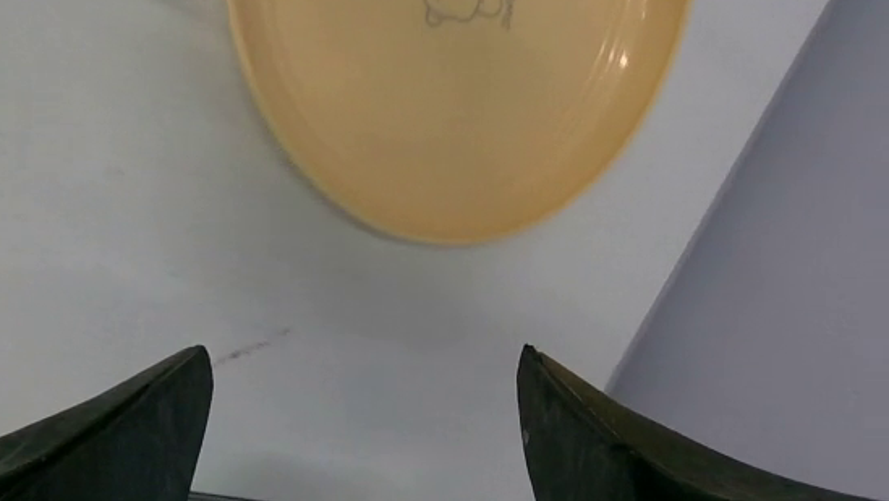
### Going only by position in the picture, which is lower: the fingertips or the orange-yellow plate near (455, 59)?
The fingertips are lower in the picture.

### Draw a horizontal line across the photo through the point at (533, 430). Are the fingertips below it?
No.

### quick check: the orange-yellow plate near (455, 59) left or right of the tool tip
Right, no doubt.

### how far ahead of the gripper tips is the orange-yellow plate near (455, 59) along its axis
About 15.0cm, forward only.

